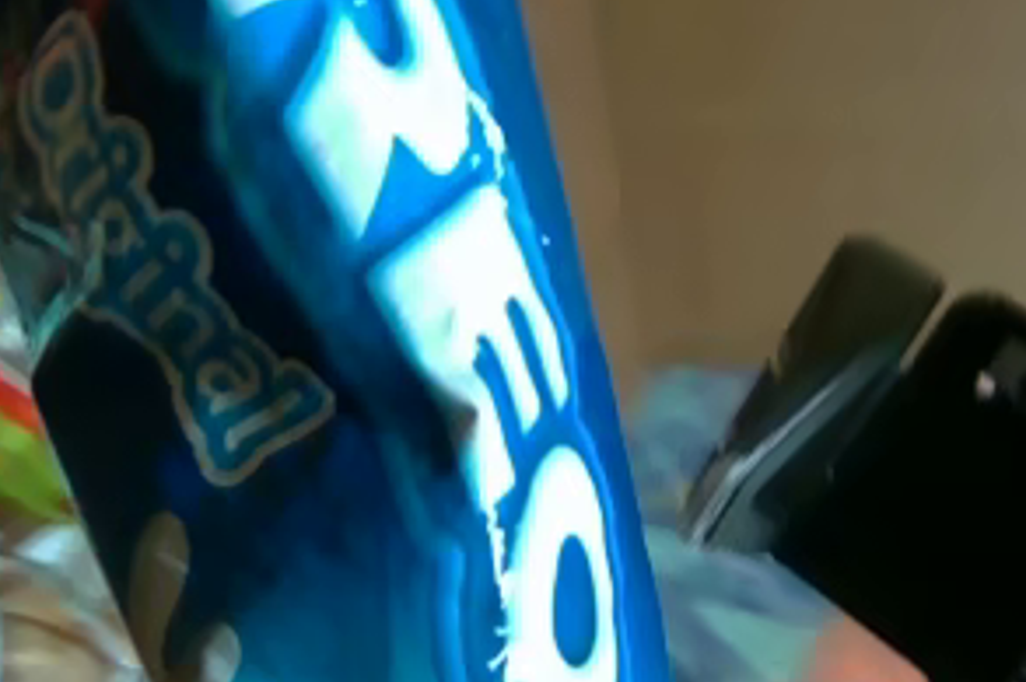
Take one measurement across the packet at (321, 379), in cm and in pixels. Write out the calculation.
Real span ≈ 3.7 cm
Opposite edges: (56, 446), (586, 313)
Apparent span = √((586 - 56)² + (446 - 313)²) = 546 px
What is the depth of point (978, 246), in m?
0.90
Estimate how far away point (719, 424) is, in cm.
104.7
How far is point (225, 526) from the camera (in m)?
0.07
